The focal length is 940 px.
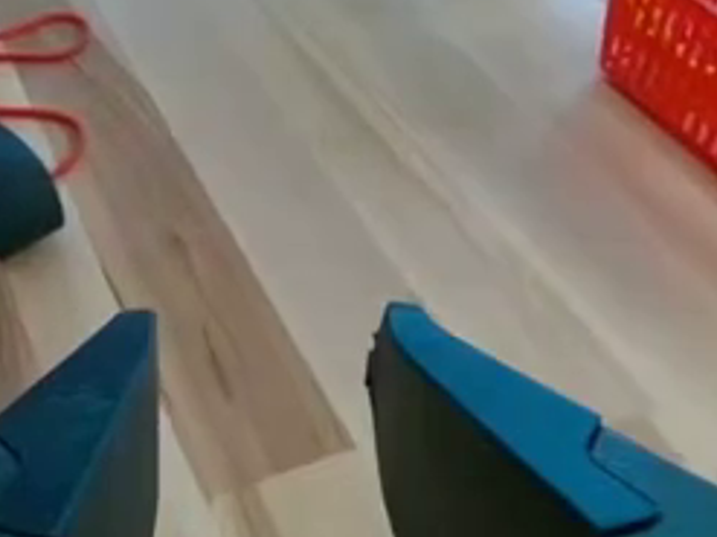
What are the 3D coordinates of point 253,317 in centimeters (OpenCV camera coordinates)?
(-3.1, 1.4, 27.7)

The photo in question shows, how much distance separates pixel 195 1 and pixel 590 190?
175 mm

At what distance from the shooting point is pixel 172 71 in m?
0.351

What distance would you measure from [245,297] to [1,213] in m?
0.076

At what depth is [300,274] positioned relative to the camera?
0.960ft

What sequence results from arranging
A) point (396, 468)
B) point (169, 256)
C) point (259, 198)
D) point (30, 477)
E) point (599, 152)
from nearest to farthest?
point (30, 477)
point (396, 468)
point (169, 256)
point (259, 198)
point (599, 152)

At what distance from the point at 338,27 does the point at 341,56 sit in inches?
0.86

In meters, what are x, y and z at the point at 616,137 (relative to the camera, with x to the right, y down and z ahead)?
(0.095, -0.050, 0.374)

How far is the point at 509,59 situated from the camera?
1.311ft

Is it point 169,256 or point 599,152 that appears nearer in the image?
point 169,256

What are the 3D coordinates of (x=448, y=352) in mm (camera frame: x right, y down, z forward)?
(8, 8, 94)

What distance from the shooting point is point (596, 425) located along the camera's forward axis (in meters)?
0.081

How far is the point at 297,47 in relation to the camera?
377 millimetres

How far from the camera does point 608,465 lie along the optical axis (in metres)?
0.073

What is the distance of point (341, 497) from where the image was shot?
0.245m

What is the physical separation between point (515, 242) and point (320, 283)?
70 millimetres

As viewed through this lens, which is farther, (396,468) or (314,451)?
(314,451)

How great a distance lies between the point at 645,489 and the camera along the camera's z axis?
0.071 meters

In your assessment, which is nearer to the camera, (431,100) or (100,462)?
(100,462)

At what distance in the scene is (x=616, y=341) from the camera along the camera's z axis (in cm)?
30.2

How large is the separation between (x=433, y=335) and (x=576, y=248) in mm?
237

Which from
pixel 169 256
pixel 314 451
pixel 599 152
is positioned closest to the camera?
pixel 314 451

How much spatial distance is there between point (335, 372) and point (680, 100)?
0.182 metres
